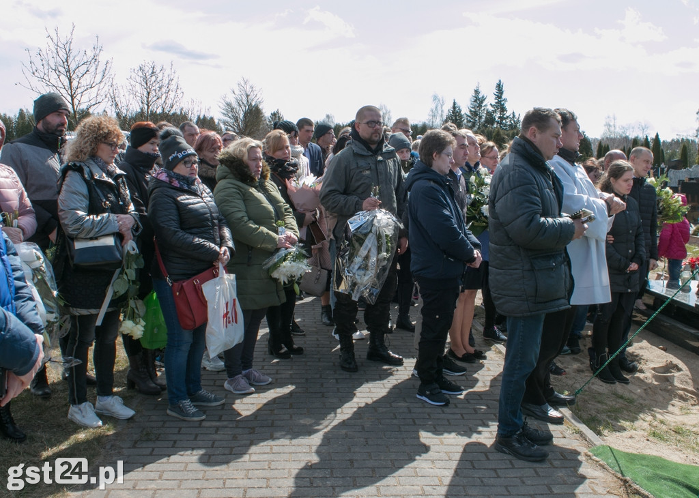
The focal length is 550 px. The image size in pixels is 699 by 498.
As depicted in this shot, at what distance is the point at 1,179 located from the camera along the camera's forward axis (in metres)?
3.84

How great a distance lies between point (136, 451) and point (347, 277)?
7.44 feet

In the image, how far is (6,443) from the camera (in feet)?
12.5

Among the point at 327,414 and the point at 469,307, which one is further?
the point at 469,307

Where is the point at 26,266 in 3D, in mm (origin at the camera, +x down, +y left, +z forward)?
(109, 2026, 3443)

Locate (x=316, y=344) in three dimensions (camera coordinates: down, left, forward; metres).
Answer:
(1.10, 0.38, 6.29)

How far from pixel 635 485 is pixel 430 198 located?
2.48 m

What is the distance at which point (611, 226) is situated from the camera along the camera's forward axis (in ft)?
18.7

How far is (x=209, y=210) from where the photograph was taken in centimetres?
438

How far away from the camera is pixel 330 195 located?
5406mm

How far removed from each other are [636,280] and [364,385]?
3.13m

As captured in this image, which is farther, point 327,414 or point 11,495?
point 327,414

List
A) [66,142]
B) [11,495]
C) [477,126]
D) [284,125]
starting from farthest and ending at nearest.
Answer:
[477,126] → [284,125] → [66,142] → [11,495]

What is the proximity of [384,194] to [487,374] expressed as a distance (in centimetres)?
208

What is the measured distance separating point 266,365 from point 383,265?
1639 millimetres

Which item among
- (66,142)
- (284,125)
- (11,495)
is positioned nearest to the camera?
(11,495)

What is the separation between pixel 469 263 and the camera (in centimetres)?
470

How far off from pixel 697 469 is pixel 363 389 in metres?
2.67

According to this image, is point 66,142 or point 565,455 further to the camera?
point 66,142

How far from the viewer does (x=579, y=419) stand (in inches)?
183

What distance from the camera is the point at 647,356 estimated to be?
22.3 ft

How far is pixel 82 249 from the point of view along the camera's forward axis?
12.8 feet

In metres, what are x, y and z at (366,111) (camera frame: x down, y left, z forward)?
(-1.35, -0.16, 5.38)
